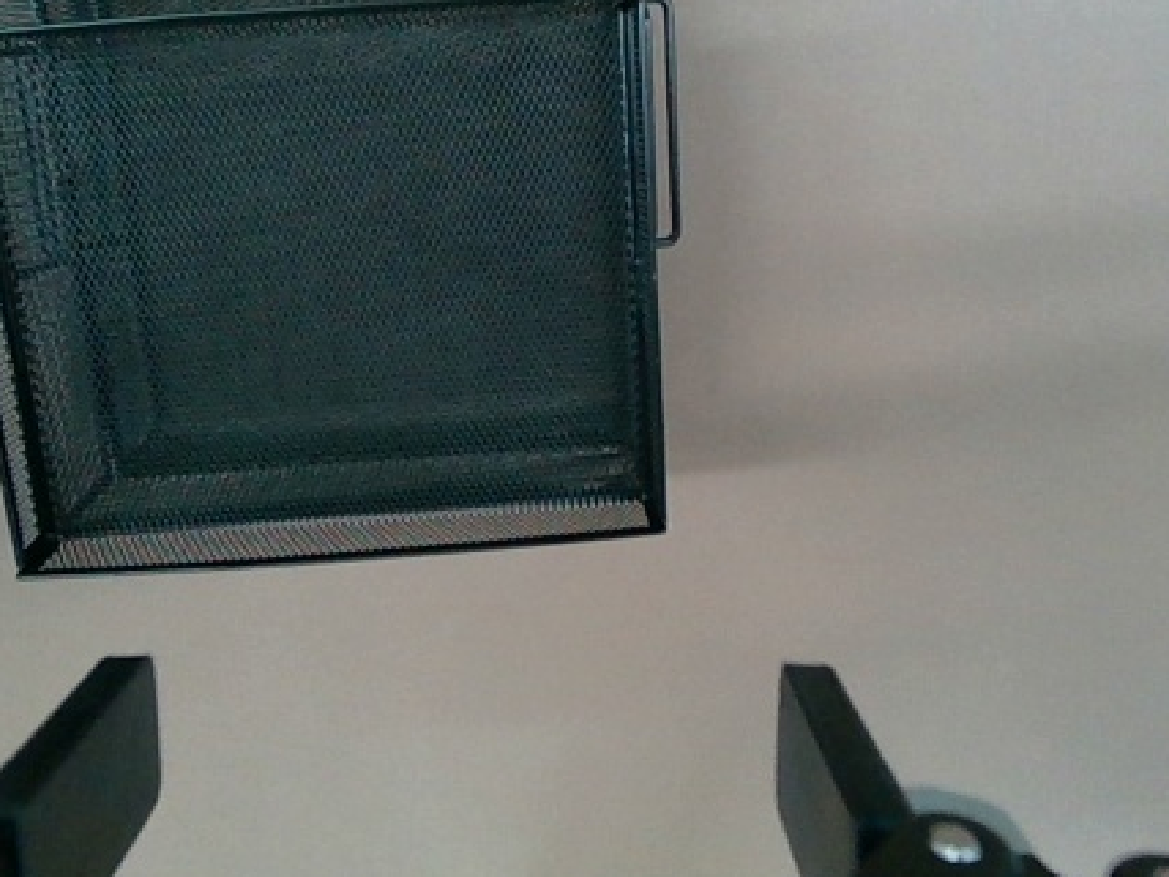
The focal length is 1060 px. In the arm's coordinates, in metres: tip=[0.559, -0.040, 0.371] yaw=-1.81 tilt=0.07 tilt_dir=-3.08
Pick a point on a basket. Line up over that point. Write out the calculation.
Basket: at (296, 129)
Going straight down, the gripper lands at: (503, 292)
Error right in the picture ~ -0.098 m
Error up in the picture ~ 0.080 m
Picture right, in the arm's axes = (cos(yaw), sin(yaw)) = (cos(-1.81), sin(-1.81)) = (-0.237, -0.972)
Picture up, in the arm's axes = (-sin(yaw), cos(yaw)) = (0.972, -0.237)
Move = error right * picture right + error up * picture up = -0.098 * (-0.237, -0.972) + 0.080 * (0.972, -0.237) = (0.101, 0.076) m
New position = tip + move = (0.559, -0.040) + (0.101, 0.076) = (0.660, 0.036) m
Distance to move = sqrt(0.101**2 + 0.076**2) = 0.126 m
Lined up already (within 0.02 m)? 0.126 >= 0.02, so no
